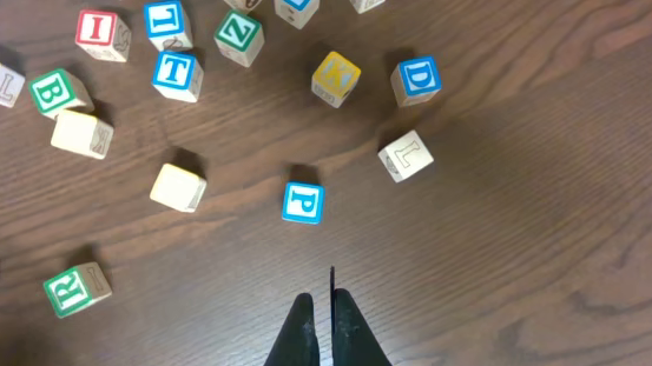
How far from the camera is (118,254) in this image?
0.317 m

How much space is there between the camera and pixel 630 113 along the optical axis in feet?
1.214

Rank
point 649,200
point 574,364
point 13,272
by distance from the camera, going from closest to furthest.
point 13,272, point 574,364, point 649,200

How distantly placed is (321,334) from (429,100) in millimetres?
319

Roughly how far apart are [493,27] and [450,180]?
15.7 cm

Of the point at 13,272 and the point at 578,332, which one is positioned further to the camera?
the point at 578,332

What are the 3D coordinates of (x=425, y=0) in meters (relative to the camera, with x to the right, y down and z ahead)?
(0.095, -0.176, 0.370)

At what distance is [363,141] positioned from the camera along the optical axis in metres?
0.347

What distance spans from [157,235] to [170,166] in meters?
0.066

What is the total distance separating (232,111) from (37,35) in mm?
191

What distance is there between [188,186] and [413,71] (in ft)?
0.684

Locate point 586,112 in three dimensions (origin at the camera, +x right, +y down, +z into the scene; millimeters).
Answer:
(246, -67, 367)

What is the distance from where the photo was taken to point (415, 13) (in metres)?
0.368

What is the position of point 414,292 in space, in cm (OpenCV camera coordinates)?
(7.6, 9.5, 33.3)

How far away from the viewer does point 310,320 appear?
77 millimetres

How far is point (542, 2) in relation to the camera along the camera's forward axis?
0.380 meters

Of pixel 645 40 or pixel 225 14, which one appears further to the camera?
pixel 645 40

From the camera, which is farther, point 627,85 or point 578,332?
point 627,85

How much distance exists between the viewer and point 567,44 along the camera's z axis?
376 mm

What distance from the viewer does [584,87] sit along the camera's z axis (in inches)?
14.58

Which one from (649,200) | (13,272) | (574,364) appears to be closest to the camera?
(13,272)

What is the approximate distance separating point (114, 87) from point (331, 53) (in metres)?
0.195

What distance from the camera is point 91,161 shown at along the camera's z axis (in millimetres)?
326
